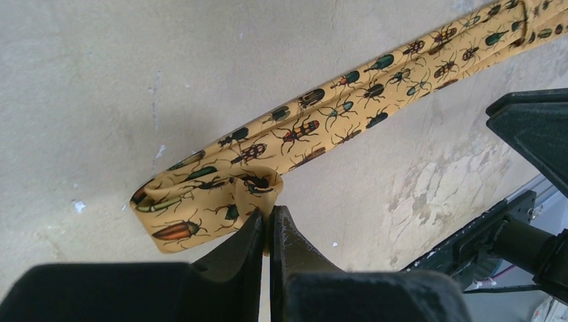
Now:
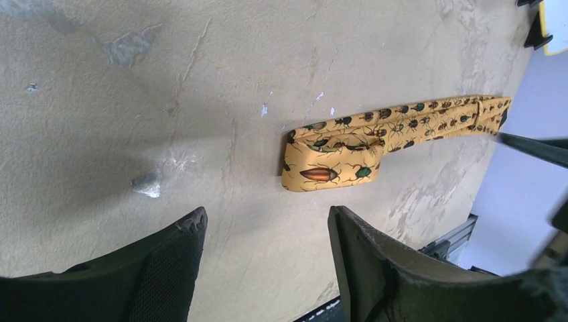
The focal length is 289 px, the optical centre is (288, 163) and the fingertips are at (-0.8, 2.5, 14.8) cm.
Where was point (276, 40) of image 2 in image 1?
[33, 133]
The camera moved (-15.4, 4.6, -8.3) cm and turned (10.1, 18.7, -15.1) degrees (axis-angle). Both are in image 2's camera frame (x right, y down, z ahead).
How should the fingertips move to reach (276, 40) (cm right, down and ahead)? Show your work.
In image 1: (33, 133)
Lens distortion: small
With the camera's turn undone = (33, 133) rotated by (-10.1, -18.7, 15.1) degrees = (-177, 72)
Disparity in x = -177 - 276 = -453 px
Pixels from centre = -177 - 288 = -465 px
Depth = (focal length * move right - pixels from centre * move ahead) / disparity = (289 * (-15.4) - (-465) * (-8.3)) / (-453) = (-4450.6 - 3859.5) / (-453) = -8310.1 / (-453) = 18.3 cm
Right of the camera = (x - centre x) * depth / focal length = (276 - 288) * 18.3 / 289 = -0.8 cm
Down from the camera = (y - centre y) * depth / focal length = (40 - 163) * 18.3 / 289 = -7.8 cm
From the fingertips = (right, down, depth) - fingertips = (-0.8, -7.8, 18.3) - (-0.8, 2.5, 14.8) = (0.0, -10.3, 3.5) cm
Would closing now pinch that exact spot? no
